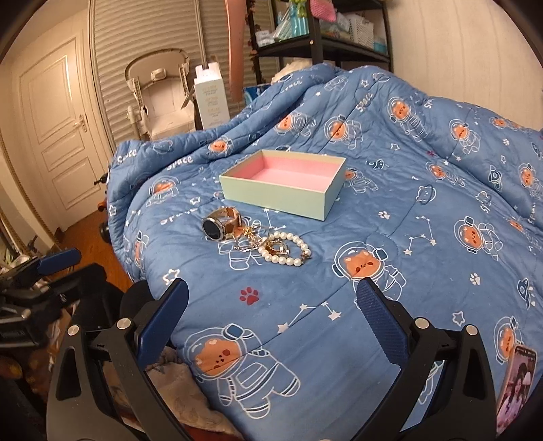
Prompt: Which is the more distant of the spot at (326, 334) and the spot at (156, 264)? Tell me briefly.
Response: The spot at (156, 264) sits farther back.

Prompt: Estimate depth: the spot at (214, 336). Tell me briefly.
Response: Estimated at 17.9 centimeters.

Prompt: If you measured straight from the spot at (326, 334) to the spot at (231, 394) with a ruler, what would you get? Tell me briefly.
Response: It comes to 10.5 centimeters.

